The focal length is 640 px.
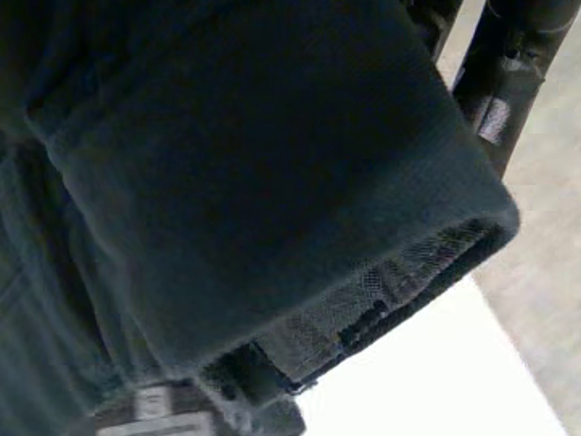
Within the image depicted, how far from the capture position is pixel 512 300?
0.710 meters

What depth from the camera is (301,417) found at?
41.0 cm

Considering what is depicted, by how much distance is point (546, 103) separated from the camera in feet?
2.193

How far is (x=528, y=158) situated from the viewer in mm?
684

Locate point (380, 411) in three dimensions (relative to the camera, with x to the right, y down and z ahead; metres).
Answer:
(0.067, 0.144, 0.476)

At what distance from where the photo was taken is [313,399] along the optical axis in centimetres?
42.9

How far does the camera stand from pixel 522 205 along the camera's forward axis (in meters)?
0.694

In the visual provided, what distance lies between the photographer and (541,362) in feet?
2.293

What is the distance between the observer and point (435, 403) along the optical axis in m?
0.538

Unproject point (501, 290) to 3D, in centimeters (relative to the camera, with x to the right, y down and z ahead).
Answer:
(23.1, 8.0, 71.6)

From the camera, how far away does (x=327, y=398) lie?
44.0 centimetres

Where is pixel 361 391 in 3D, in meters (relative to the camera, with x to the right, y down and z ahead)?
(0.052, 0.129, 0.472)
